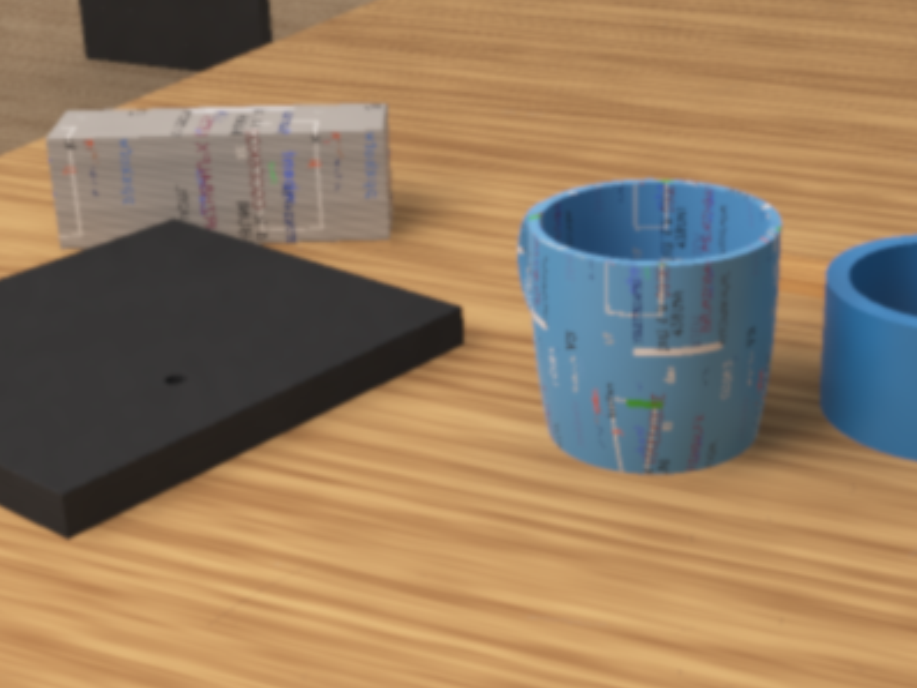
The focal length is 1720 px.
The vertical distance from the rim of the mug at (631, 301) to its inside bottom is 2.8 inches.
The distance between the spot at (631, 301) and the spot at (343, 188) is 10.1 inches.
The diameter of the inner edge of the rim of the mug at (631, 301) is 3.0 inches.
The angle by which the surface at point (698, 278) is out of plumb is 0 degrees.
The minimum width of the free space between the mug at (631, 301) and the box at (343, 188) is 5.6 inches.
